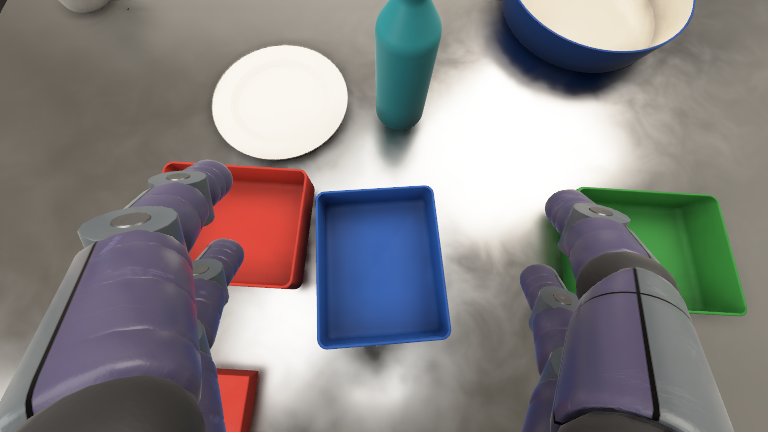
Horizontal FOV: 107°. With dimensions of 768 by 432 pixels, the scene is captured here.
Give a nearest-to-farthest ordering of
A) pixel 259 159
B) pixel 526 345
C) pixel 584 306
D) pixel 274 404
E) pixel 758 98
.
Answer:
pixel 584 306 < pixel 274 404 < pixel 526 345 < pixel 259 159 < pixel 758 98

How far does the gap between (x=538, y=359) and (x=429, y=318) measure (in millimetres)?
217

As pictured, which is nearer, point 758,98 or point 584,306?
point 584,306

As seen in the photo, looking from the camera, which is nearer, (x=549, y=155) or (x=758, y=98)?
(x=549, y=155)

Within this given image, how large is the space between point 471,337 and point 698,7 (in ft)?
2.074

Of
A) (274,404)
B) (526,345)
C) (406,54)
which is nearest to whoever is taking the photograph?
(406,54)

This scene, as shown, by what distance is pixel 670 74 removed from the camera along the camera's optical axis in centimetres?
42.2

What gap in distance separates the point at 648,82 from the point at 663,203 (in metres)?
0.195

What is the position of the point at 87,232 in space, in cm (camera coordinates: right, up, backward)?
(-7.4, -0.4, -7.2)

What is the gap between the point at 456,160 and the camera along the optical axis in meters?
0.378

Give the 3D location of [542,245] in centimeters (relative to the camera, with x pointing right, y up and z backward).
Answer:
(19.2, -3.6, -34.9)

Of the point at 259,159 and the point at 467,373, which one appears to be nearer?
the point at 467,373

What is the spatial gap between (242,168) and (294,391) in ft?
0.810

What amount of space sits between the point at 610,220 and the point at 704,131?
1.567 feet

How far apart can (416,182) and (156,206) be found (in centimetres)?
30.4

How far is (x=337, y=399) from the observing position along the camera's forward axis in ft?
0.987

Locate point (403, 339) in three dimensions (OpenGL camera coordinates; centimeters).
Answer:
(1.9, -12.0, -27.9)

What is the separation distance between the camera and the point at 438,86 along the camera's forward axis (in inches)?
16.06

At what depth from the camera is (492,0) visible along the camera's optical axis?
45.3 centimetres

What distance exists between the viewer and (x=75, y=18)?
1.404 feet

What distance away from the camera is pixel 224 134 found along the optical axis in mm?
370

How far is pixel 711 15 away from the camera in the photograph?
17.87 inches

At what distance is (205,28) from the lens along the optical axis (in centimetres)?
42.8
